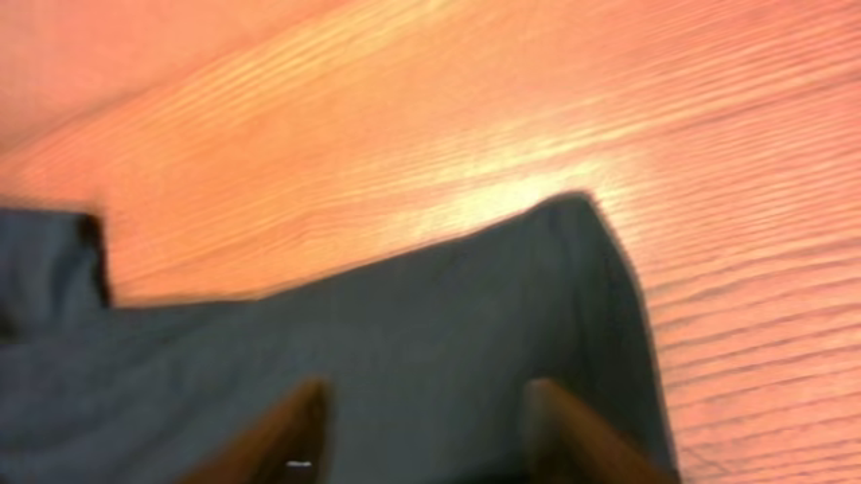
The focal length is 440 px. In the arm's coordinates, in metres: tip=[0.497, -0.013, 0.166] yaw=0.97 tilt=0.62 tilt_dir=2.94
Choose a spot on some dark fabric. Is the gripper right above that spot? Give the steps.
Dark fabric: pixel (501, 308)
Spot straight below the gripper: (503, 337)
Gap right in the image ≈ -0.002 m
Gap up in the image ≈ 0.017 m
Image right, in the arm's axes = (cos(yaw), sin(yaw)) = (cos(0.97), sin(0.97)) = (0.565, 0.825)
Image up, in the arm's axes = (-sin(yaw), cos(yaw)) = (-0.825, 0.565)
Move = gap right × image right + gap up × image up = -0.002 × (0.565, 0.825) + 0.017 × (-0.825, 0.565) = (-0.015, 0.008) m
Goal = tip + move = (0.497, -0.013) + (-0.015, 0.008) = (0.482, -0.005) m
Length of the move = √((-0.015)² + 0.008²) = 0.017 m
Lined up (within 0.02 m)? 0.017 < 0.02, so yes
